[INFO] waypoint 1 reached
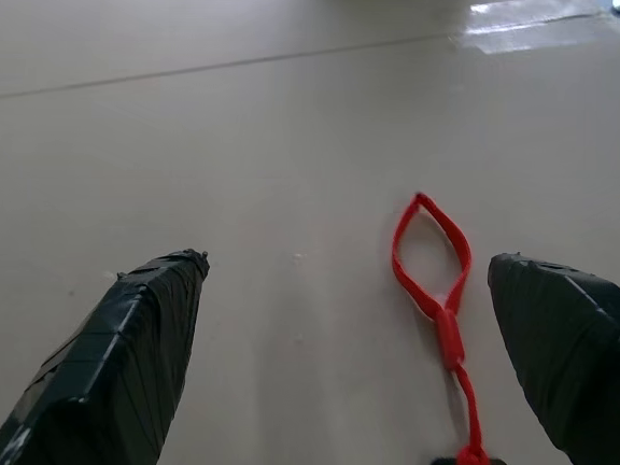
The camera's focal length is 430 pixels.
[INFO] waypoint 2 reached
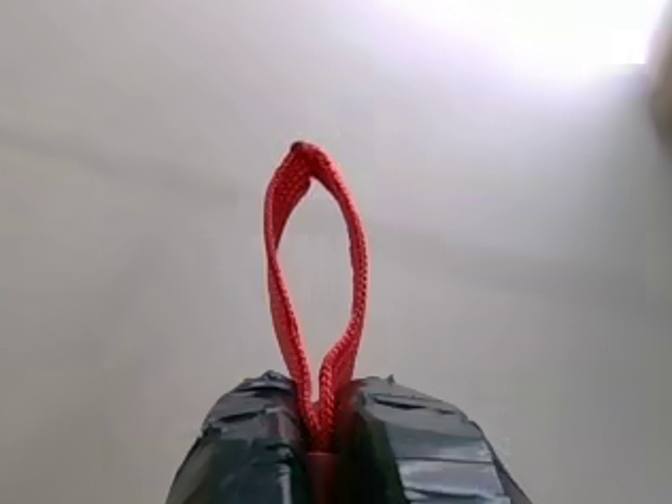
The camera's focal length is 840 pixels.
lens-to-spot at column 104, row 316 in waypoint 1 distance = 64 mm
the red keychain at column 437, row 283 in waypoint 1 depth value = 162 mm
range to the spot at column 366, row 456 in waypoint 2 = 75 mm
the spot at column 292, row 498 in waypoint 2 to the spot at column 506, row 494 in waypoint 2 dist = 18 mm
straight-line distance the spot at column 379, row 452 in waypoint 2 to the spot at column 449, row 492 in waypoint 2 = 8 mm
